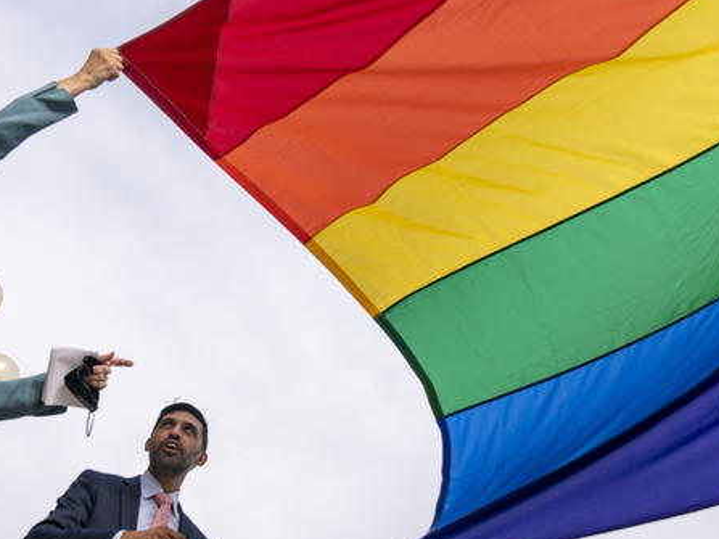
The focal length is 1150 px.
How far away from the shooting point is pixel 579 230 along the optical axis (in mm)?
4306

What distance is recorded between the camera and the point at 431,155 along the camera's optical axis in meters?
4.44

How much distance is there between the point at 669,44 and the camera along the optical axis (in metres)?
4.17

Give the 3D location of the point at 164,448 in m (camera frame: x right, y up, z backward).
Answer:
(-0.72, -0.66, -4.28)

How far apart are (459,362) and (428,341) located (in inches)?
5.7

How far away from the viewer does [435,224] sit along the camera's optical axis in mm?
4458

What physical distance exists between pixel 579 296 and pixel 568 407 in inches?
16.7

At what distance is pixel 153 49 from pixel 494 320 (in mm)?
1667

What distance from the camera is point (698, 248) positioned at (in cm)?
420

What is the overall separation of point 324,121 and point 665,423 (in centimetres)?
175

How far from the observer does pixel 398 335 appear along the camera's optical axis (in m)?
4.52

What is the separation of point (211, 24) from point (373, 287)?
1196mm

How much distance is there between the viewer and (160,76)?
4380 mm

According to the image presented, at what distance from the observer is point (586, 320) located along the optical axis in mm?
4310

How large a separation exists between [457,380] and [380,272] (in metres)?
0.52

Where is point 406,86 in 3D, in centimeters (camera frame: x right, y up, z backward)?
(18, 71, -441)

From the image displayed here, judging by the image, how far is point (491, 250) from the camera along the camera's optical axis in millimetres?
4407

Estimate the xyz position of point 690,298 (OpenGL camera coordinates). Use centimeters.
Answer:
(123, -11, -426)
